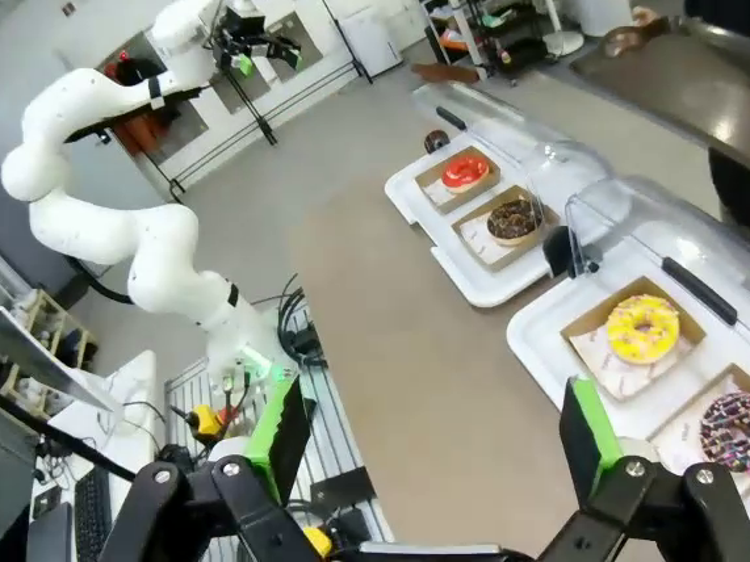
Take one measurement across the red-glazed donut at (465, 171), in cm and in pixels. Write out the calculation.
Real size ≈ 9.5 cm
Opposite edges: (443, 183), (486, 161)
Size in pixels = sqrt((486 - 443)^2 + (183 - 161)^2) = 48 px
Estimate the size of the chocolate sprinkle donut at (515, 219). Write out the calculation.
Real size ≈ 8.6 cm
Opposite edges: (487, 228), (537, 212)
Size in pixels = sqrt((537 - 487)^2 + (228 - 212)^2) = 52 px
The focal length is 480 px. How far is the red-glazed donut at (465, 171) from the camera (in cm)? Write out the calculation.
Depth = focal length * real size / size in pixels = 480 * 9.5 / 48 = 95.0 cm
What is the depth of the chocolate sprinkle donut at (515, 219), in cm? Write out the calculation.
Depth = focal length * real size / size in pixels = 480 * 8.6 / 52 = 79.4 cm
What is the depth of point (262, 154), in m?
3.825
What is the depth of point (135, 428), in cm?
95.2
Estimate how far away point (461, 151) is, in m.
0.963
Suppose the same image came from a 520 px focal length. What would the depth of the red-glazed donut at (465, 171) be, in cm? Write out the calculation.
Depth = focal length * real size / size in pixels = 520 * 9.5 / 48 = 102.9 cm
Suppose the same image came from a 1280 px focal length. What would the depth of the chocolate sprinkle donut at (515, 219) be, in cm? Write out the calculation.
Depth = focal length * real size / size in pixels = 1280 * 8.6 / 52 = 211.7 cm
